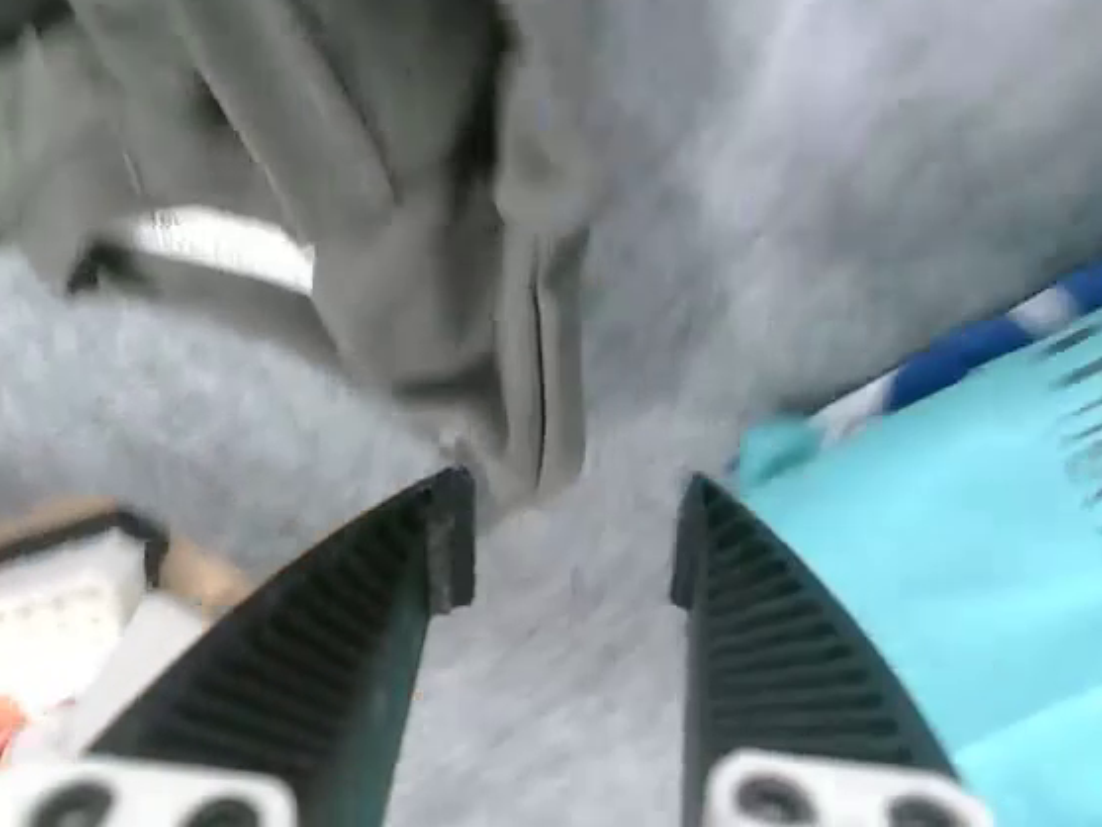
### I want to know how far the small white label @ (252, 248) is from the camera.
0.20 m.

